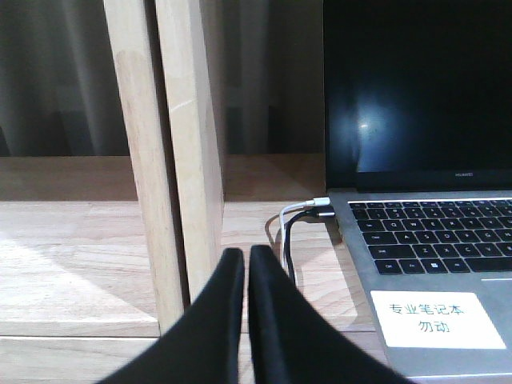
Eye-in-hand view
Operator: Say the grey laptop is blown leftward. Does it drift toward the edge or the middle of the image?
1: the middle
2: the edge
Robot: 1: the middle
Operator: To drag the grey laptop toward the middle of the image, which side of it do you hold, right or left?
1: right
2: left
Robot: 2: left
